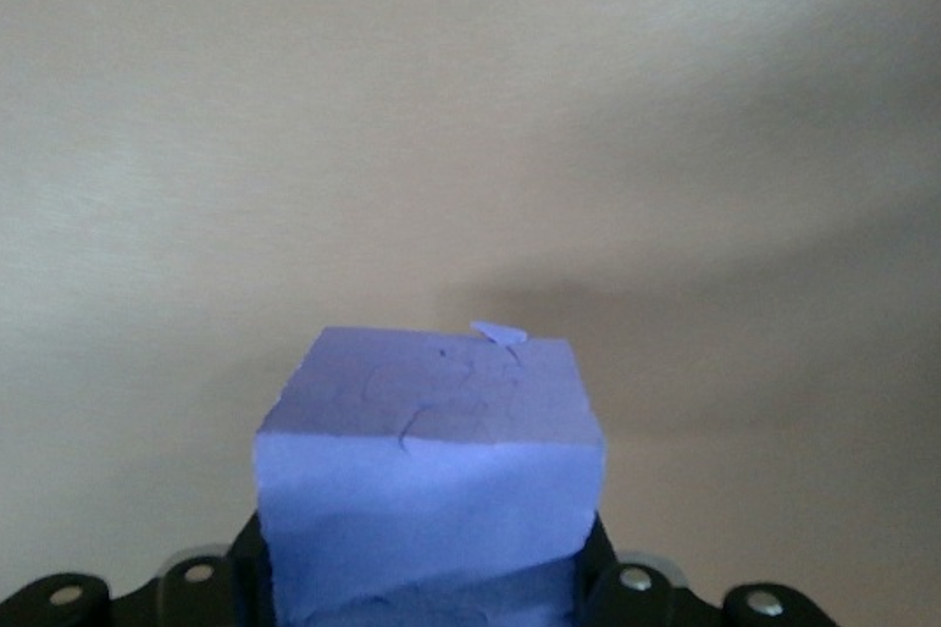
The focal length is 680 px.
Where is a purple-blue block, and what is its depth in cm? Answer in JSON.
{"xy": [427, 461], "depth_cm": 12.0}
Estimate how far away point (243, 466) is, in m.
0.247
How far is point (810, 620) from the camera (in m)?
0.103
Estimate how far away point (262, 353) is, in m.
0.240
